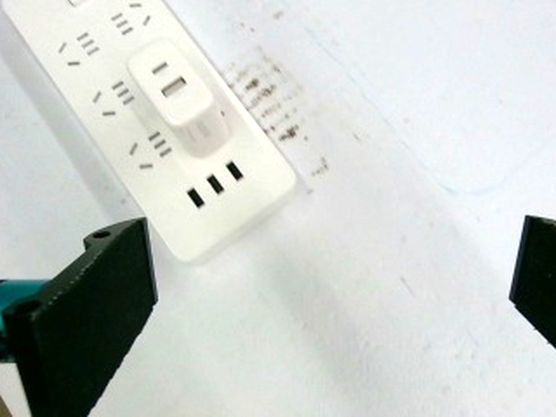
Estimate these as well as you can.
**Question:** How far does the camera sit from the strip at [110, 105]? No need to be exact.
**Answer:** 23 centimeters

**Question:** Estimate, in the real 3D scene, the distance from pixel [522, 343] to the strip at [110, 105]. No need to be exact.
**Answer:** 30 centimeters

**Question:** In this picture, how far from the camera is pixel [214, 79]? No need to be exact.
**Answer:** 24 centimeters

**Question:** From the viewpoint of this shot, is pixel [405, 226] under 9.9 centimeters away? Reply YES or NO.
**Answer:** NO

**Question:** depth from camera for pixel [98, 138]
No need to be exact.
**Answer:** 23 centimeters

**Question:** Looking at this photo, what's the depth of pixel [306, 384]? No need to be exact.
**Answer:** 23 centimeters

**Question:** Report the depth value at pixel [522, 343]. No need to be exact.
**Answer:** 23 centimeters

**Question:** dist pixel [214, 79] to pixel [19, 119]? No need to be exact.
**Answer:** 14 centimeters

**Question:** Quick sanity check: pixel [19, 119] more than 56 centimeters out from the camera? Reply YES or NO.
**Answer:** NO

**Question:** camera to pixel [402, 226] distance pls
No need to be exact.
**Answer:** 25 centimeters

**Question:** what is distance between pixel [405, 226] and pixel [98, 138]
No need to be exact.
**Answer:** 20 centimeters

